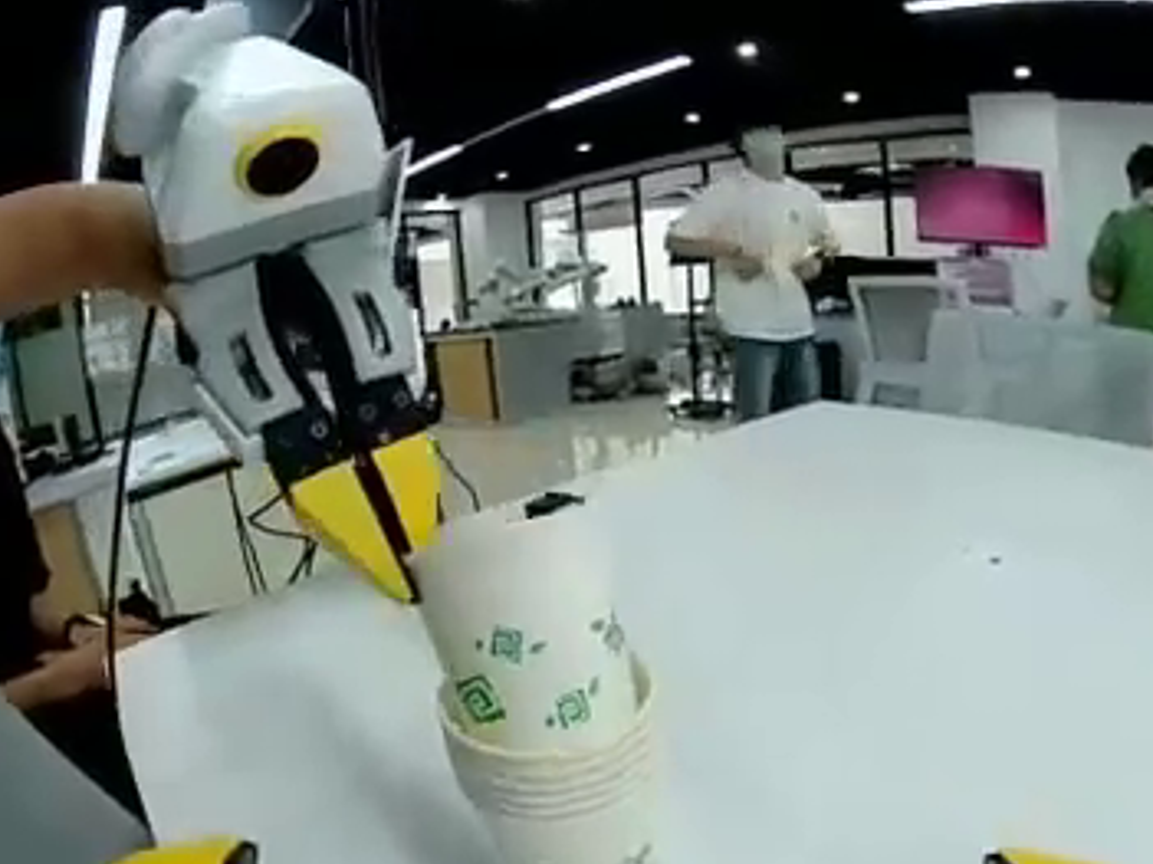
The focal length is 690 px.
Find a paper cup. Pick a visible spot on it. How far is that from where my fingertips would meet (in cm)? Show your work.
Where the fingertips would meet: at (672, 803), depth ≈ 12.8 cm
Paper cup: at (520, 615), depth ≈ 18.8 cm
Ahead = object depth − fingertip depth = 18.8 − 12.8 = 6.0 cm
Right of the fingertips ≈ -3.7 cm
Down from the fingertips ≈ -2.9 cm
Distance = √(ahead² + right² + down²) = √(6.0² + (-3.7)² + (-2.9)²) = 7.6 cm
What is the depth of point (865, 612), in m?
0.481
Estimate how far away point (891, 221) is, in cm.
466.9
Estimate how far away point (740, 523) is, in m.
0.674
